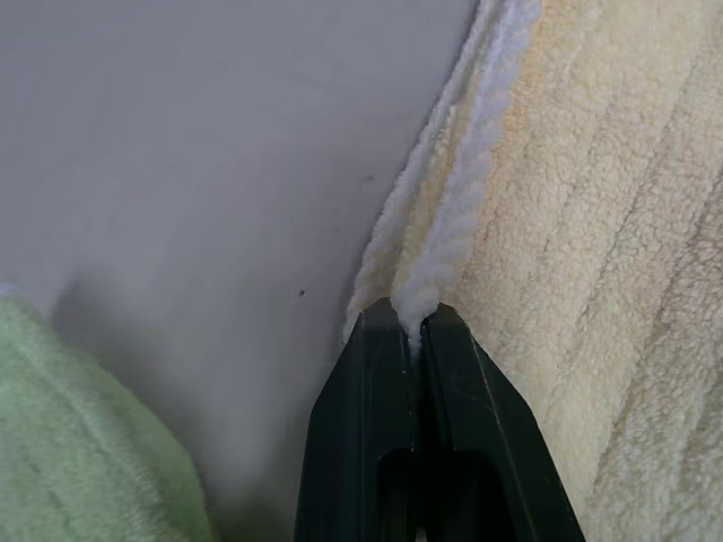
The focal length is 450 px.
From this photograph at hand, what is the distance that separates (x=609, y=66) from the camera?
0.103 metres

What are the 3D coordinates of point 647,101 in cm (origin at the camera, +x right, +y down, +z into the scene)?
(6.6, -4.0, 10.1)

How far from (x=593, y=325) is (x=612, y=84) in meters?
0.057

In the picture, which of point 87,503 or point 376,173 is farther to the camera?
point 376,173

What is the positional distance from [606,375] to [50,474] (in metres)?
0.110

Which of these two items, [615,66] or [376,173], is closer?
[615,66]

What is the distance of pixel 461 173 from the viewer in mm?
101

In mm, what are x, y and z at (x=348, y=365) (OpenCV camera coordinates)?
(-2, 15, 70)

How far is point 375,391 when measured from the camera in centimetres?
6.5

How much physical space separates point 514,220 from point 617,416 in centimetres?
4.4

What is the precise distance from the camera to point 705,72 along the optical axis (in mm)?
101

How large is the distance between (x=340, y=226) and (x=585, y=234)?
6.7cm

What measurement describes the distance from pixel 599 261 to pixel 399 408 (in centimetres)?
6.0

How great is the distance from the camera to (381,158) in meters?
0.134

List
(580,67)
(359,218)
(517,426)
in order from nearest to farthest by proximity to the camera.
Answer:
1. (517,426)
2. (580,67)
3. (359,218)

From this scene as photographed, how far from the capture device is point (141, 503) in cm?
8.0

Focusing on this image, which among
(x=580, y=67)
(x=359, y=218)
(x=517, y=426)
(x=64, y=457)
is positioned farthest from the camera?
(x=359, y=218)

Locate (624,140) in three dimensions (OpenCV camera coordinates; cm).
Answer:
(6.0, -3.0, 10.0)

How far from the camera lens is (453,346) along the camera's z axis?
0.071 m

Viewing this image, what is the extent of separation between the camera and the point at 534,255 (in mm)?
97

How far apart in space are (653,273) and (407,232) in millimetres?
53

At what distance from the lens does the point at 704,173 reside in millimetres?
96

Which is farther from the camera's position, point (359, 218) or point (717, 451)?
point (359, 218)
